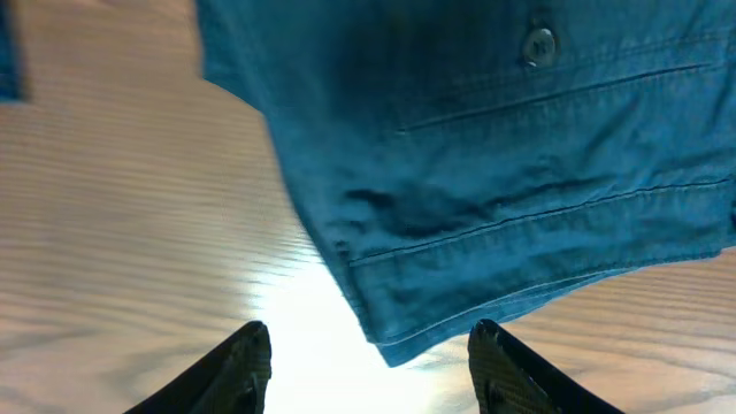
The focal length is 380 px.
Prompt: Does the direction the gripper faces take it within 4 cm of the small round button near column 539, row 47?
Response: no

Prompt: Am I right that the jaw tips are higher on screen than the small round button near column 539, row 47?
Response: No.

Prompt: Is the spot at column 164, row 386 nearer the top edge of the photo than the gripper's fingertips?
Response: No.

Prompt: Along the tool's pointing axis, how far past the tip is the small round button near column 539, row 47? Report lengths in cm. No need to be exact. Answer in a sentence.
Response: The approach-axis offset between the TCP and the small round button near column 539, row 47 is 13 cm.

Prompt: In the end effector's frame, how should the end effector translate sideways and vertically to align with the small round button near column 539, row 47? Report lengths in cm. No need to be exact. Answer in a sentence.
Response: The alignment correction needed for the small round button near column 539, row 47 in the gripper's frame is 8 cm to the right and 6 cm up.

